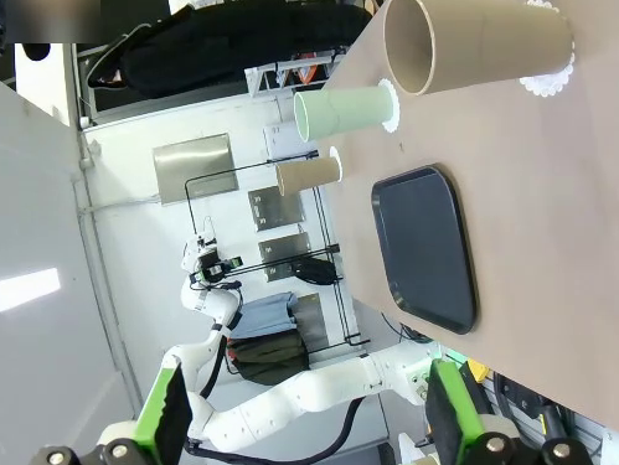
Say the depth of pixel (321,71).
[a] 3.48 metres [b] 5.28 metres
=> [a]
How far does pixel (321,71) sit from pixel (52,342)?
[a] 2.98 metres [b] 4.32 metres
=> [a]
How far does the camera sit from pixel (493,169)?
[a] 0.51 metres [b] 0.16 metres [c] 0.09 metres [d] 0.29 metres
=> [a]
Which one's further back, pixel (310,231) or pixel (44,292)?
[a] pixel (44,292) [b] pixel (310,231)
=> [b]
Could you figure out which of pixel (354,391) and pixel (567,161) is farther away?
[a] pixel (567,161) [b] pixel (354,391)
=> [b]
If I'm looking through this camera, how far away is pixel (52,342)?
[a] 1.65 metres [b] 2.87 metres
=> [b]
